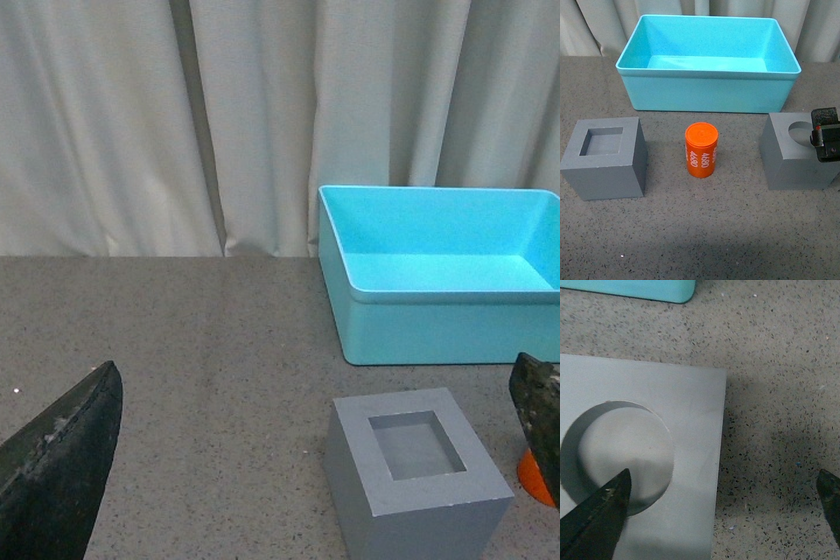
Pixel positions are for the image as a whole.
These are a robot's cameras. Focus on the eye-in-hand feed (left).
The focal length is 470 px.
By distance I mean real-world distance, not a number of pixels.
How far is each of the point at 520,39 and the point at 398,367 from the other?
40.2 centimetres

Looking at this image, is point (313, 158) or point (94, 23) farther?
point (313, 158)

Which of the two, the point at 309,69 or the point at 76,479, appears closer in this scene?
the point at 76,479

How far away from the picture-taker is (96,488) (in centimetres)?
8.4

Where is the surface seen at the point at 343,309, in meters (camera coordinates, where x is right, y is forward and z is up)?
(0.064, 0.470, -0.030)

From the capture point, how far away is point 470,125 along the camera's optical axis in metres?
0.613

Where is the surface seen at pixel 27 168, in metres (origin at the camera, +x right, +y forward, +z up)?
(-0.312, 0.565, 0.138)

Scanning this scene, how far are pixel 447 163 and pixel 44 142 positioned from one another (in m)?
0.522

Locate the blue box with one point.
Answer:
(478, 315)

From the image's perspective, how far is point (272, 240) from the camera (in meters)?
0.648

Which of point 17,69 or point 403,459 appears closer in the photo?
point 403,459

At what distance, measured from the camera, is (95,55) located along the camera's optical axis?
508 mm

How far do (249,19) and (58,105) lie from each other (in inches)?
9.57

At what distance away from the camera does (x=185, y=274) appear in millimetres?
618

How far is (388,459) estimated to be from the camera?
1.031ft

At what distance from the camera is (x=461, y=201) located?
638mm

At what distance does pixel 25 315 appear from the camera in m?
0.527

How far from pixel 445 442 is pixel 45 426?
0.302m
